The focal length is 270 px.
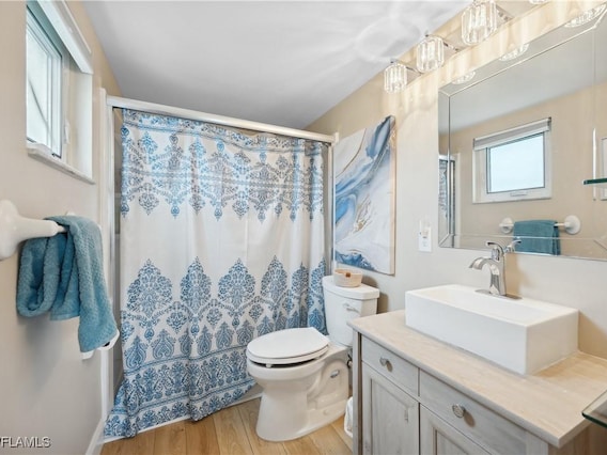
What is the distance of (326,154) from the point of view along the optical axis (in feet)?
7.39

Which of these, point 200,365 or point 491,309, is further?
point 200,365

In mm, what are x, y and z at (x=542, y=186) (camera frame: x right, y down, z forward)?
(895, -154, 973)

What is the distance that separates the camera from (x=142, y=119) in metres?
1.66

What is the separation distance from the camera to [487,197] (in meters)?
1.16

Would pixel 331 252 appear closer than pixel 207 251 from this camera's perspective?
No

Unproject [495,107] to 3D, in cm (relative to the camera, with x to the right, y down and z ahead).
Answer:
(82, -51, 112)

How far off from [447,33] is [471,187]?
0.74m

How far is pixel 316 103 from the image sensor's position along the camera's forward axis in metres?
2.16

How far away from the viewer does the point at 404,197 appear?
1.55m

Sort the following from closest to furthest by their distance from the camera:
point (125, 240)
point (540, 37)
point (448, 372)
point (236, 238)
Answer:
point (448, 372) < point (540, 37) < point (125, 240) < point (236, 238)

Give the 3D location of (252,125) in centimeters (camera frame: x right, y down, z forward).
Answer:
(-34, -70, 189)

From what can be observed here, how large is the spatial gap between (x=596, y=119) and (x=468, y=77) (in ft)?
1.74

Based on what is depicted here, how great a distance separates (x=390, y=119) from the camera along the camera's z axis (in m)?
1.61

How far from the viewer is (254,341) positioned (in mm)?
1661

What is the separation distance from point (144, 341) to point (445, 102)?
82.1 inches

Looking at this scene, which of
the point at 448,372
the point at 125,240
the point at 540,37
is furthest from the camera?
the point at 125,240

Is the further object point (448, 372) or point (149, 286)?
point (149, 286)

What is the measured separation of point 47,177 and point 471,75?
1683 mm

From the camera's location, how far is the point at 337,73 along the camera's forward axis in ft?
5.64

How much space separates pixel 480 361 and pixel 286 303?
145cm

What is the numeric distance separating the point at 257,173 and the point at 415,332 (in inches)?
57.0

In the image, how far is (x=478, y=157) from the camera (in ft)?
3.92
